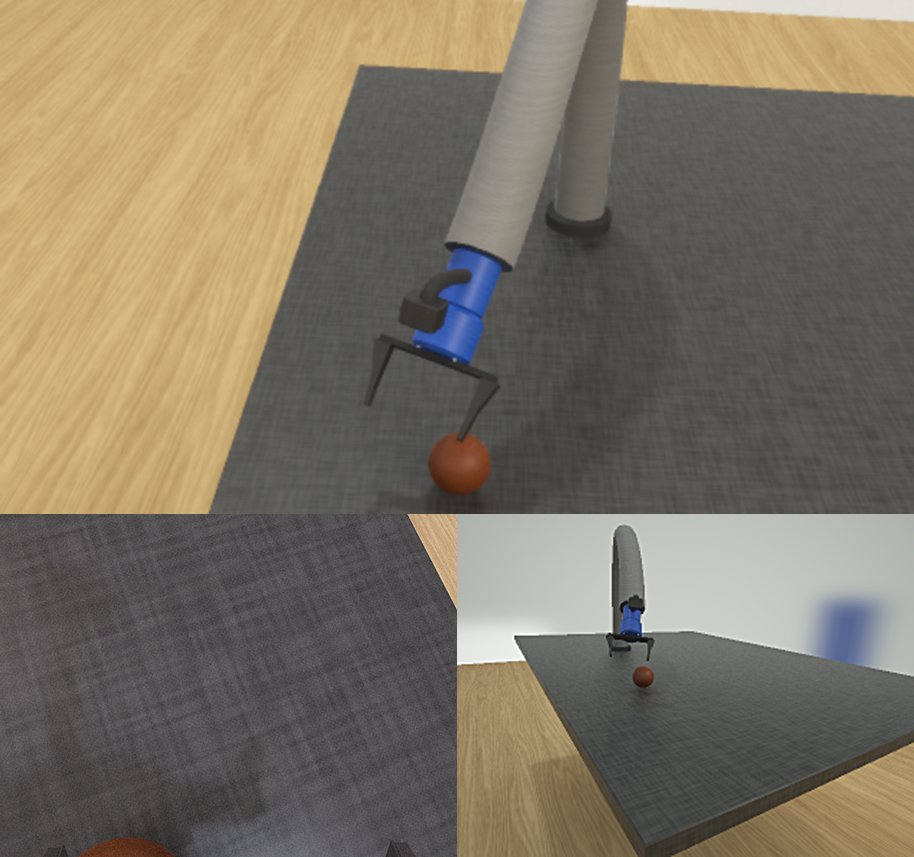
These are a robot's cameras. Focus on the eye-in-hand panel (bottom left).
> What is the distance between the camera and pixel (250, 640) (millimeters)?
Around 214mm.
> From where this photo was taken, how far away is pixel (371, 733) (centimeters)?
About 20.9cm from the camera.
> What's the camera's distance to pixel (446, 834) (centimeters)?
Pixel (446, 834) sits about 20.1cm away.
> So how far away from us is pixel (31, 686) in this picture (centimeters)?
19.6cm, roughly.
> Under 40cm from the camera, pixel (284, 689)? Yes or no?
Yes
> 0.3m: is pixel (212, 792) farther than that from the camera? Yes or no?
No
